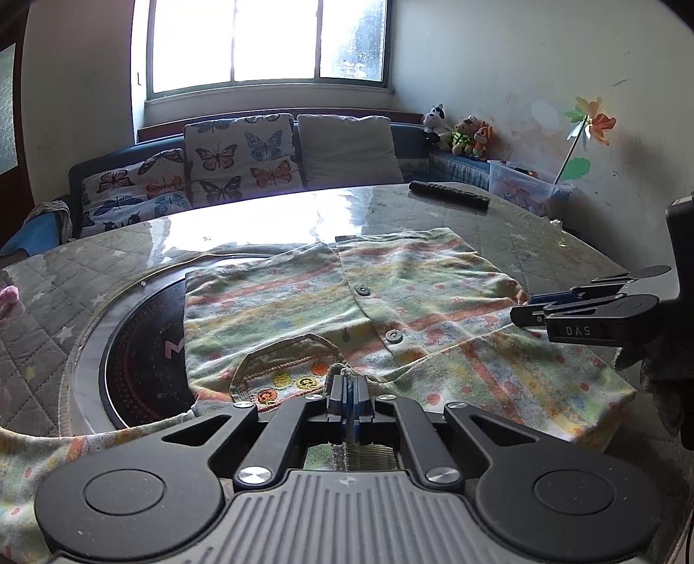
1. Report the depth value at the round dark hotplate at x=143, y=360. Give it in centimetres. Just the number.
22.4
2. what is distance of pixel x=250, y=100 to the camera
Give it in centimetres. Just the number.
203.4
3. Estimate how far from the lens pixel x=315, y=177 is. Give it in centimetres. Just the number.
172.8
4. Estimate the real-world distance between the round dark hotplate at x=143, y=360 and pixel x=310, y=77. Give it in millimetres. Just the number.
2827
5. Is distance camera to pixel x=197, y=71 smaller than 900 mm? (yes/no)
No
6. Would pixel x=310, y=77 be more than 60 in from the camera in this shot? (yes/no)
Yes
